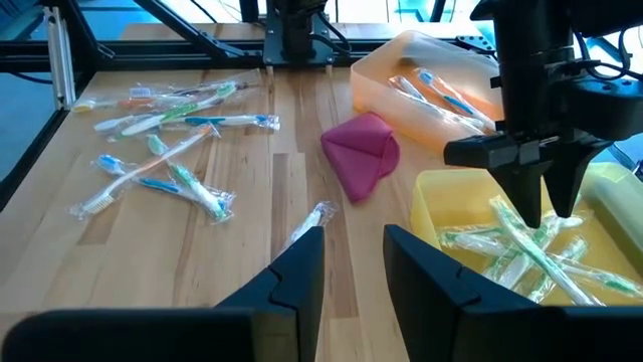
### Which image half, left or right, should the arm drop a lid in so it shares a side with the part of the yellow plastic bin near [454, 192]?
Right.

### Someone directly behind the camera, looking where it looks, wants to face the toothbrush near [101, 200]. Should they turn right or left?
Left.

